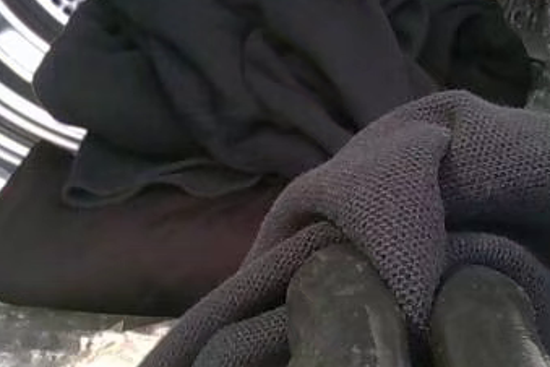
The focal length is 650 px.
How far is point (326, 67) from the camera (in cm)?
23.3
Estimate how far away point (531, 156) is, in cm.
9.0
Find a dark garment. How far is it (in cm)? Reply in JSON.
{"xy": [255, 25], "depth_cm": 24.9}
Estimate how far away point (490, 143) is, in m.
0.092
